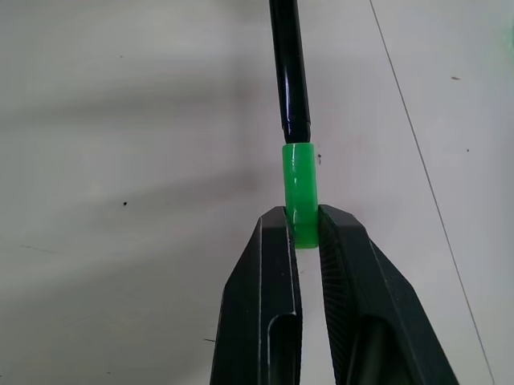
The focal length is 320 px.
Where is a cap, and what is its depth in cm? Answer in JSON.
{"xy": [300, 192], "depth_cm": 9.7}
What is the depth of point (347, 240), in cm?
7.3
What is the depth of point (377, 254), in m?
0.07
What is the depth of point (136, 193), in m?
0.16
